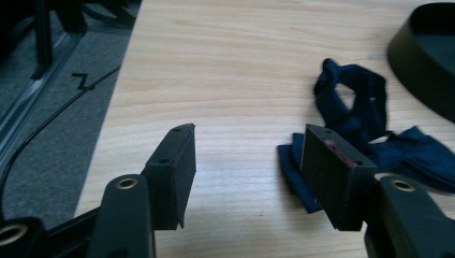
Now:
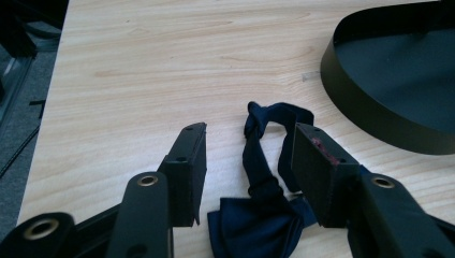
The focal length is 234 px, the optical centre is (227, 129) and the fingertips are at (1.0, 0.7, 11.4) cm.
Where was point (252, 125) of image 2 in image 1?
[326, 79]
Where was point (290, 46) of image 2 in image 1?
[356, 30]
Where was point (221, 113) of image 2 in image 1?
[291, 71]
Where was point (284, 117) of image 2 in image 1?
[355, 80]
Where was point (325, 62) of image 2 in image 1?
[395, 44]
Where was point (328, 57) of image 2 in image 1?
[400, 40]
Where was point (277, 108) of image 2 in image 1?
[350, 69]
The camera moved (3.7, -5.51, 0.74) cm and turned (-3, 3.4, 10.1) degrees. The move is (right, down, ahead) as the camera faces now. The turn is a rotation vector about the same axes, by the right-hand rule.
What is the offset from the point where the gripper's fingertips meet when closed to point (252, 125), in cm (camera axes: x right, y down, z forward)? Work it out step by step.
Same point in image 1: (326, 79)
Lens distortion: small
Without the rotation = (326, 79) rotated by (3, -3.4, -10.1) degrees = (300, 52)
Parallax in y = 52 - 125 = -73 px
Pixels from centre = 52 - 129 = -77 px
Depth = (focal length * move down - pixels from centre * move ahead) / parallax = (234 * (-5.51) - (-77) * 0.74) / (-73) = (-1289.34 - (-56.98)) / (-73) = -1232.36 / (-73) = 16.9 cm
Right of the camera = (x - centre x) * depth / focal length = (252 - 227) * 16.9 / 234 = 1.8 cm
Down from the camera = (y - centre y) * depth / focal length = (125 - 129) * 16.9 / 234 = -0.3 cm
From the fingertips = (right, down, depth) - fingertips = (1.8, -0.3, 16.9) - (1.0, 0.7, 11.4) = (0.8, -1.0, 5.5) cm
Would the fingertips close on that exact spot? no
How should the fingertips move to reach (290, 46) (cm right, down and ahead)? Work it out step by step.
Same point in image 1: (356, 30)
Lens distortion: small
Without the rotation = (356, 30) rotated by (3, -3.4, -10.1) degrees = (321, -2)
Parallax in y = -2 - 46 = -48 px
Pixels from centre = -2 - 129 = -131 px
Depth = (focal length * move down - pixels from centre * move ahead) / parallax = (234 * (-5.51) - (-131) * 0.74) / (-48) = (-1289.34 - (-96.94)) / (-48) = -1192.4 / (-48) = 24.8 cm
Right of the camera = (x - centre x) * depth / focal length = (290 - 227) * 24.8 / 234 = 6.7 cm
Down from the camera = (y - centre y) * depth / focal length = (46 - 129) * 24.8 / 234 = -8.8 cm
From the fingertips = (right, down, depth) - fingertips = (6.7, -8.8, 24.8) - (1.0, 0.7, 11.4) = (5.7, -9.5, 13.4) cm
Would the fingertips close on that exact spot? no
